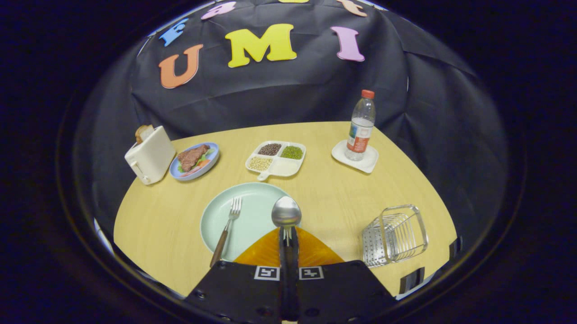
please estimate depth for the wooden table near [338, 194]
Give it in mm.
roughly 319 millimetres

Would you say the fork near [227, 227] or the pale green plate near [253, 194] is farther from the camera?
the pale green plate

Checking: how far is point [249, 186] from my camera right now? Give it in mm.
roughly 319 millimetres

